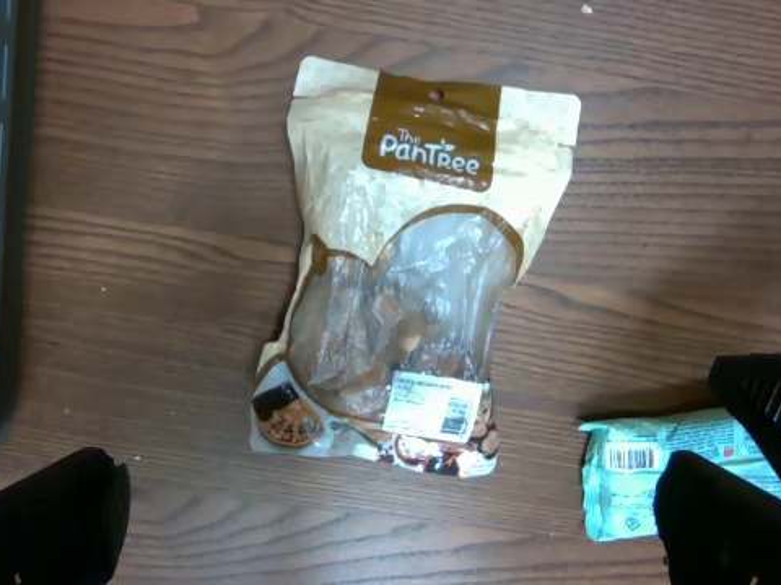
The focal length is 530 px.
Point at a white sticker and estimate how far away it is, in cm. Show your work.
Pixel: (431, 407)
Edge pixels: (389, 399), (475, 414)
Size in the image = √((475 − 389)² + (414 − 399)²) = 87 px
Actual size ≈ 4.9 cm
Depth = focal length × actual size ÷ size in the image = 530 × 4.9 ÷ 87 = 29.9 cm
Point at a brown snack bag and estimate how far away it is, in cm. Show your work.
Pixel: (431, 160)
Edge pixels: (385, 460), (438, 83)
Size in the image = √((438 − 385)² + (460 − 83)²) = 381 px
Actual size ≈ 21.5 cm
Depth = focal length × actual size ÷ size in the image = 530 × 21.5 ÷ 381 = 29.9 cm
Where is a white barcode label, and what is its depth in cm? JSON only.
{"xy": [627, 455], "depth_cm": 30.9}
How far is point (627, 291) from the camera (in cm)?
32.3
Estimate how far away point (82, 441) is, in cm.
32.2
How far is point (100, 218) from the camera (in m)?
0.306
